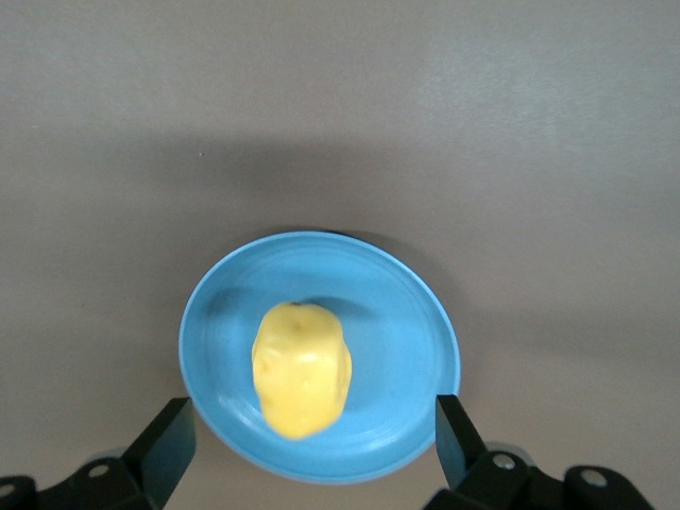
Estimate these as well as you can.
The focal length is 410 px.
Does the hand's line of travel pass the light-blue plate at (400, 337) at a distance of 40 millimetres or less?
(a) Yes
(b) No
b
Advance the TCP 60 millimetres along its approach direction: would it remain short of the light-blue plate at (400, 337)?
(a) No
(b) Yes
b
